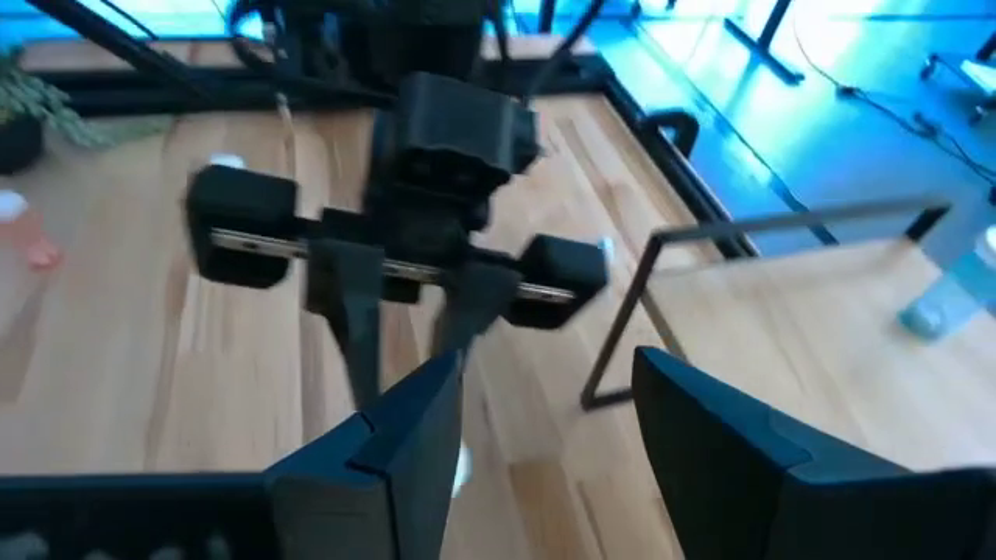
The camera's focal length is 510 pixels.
Question: Forward distance along the gripper's axis, fingertips to the bottle at (959,294) in inches?
Answer: 5.4 in.

Question: Which direction, left or right, aligns the end effector with the bottle at (959,294)?
Answer: Right.

